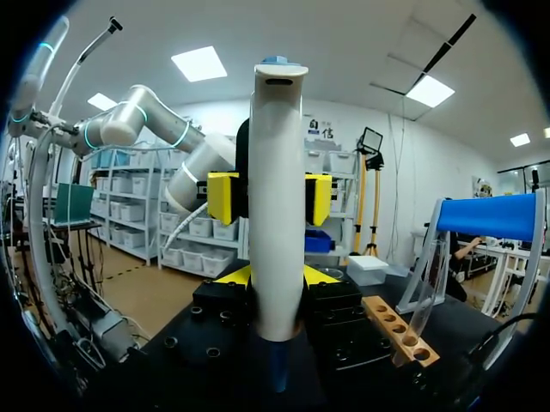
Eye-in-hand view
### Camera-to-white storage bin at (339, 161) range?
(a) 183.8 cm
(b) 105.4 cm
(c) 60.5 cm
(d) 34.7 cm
a

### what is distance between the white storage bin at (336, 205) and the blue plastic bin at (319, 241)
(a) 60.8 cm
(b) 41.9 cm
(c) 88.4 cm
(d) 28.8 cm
b

